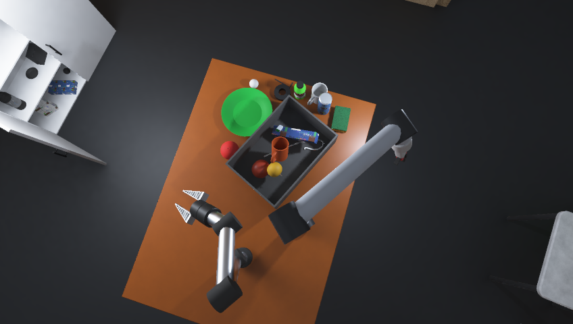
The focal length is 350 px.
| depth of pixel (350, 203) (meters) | 2.23 |
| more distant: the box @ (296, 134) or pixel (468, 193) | pixel (468, 193) |
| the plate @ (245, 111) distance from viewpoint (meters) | 1.55 |
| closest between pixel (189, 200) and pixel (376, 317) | pixel (189, 200) |
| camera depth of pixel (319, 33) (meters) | 2.46 |
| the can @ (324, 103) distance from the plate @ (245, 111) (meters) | 0.36 |
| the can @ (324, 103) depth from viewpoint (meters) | 1.41 |
